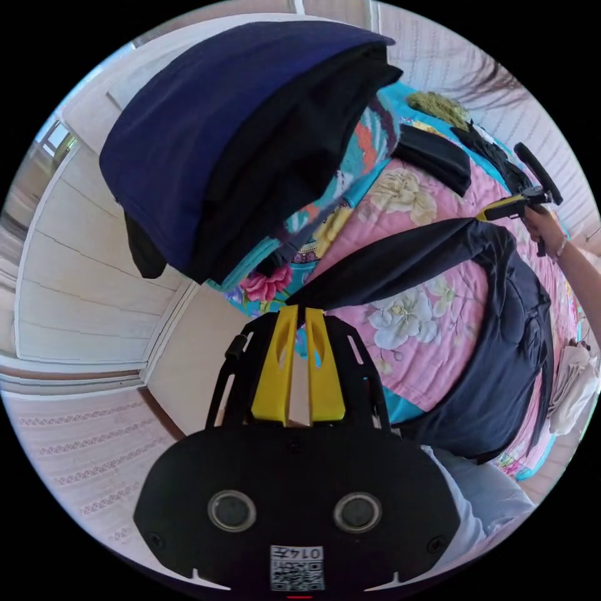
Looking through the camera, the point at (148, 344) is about 106 cm away.
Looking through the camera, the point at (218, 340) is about 103 cm away.
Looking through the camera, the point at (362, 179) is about 38 cm away.
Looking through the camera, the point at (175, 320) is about 106 cm away.
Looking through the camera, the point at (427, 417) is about 31 cm away.
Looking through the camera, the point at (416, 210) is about 36 cm away.
